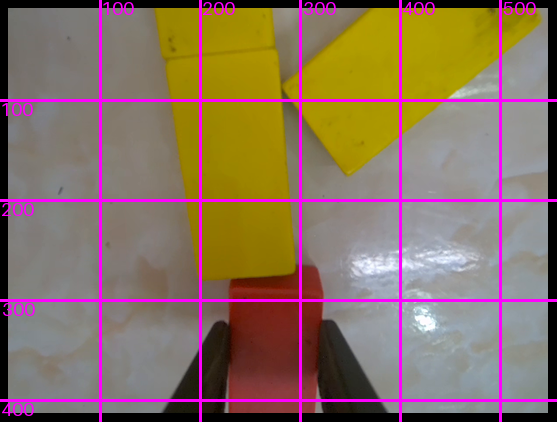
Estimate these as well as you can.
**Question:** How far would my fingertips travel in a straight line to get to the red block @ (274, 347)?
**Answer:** 5 millimetres

